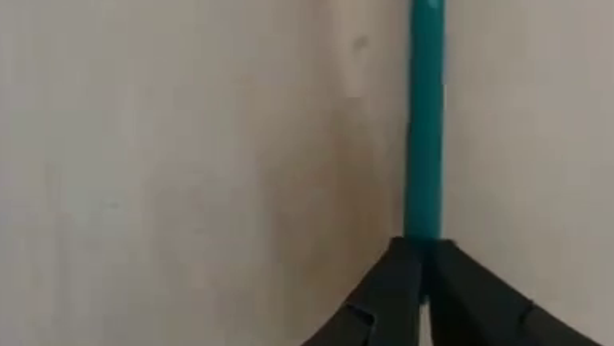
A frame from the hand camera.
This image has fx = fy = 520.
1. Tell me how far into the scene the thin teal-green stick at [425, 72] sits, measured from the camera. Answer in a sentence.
From the viewpoint of this photo, the thin teal-green stick at [425, 72] is 11.1 cm away.
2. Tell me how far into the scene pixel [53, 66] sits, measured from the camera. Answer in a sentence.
From the viewpoint of this photo, pixel [53, 66] is 11.7 cm away.
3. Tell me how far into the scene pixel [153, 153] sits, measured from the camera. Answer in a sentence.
From the viewpoint of this photo, pixel [153, 153] is 11.6 cm away.
